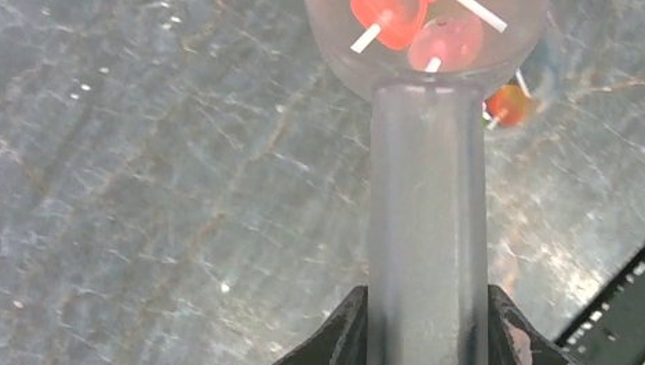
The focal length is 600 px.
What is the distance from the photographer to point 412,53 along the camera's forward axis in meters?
0.130

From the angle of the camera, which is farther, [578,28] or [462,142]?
[578,28]

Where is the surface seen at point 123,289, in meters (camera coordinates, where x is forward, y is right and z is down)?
(0.349, -0.107, 0.060)

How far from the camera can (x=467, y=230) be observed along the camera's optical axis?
120mm

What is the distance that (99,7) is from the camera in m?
0.359

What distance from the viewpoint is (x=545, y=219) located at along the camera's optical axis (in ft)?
1.138

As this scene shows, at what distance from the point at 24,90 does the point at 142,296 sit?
127 millimetres

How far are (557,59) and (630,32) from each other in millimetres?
53

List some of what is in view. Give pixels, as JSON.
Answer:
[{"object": "clear scoop", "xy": [426, 207]}]

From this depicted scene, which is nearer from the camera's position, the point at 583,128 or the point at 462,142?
the point at 462,142

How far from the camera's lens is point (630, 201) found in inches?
13.63

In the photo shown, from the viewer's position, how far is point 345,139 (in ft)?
1.155

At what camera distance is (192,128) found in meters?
0.354

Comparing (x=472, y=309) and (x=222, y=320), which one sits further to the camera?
(x=222, y=320)

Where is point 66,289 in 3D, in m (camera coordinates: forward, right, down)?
(0.349, -0.136, 0.059)

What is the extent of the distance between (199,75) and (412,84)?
24.7 centimetres

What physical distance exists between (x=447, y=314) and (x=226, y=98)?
0.261 m

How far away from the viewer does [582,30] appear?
35.4 centimetres
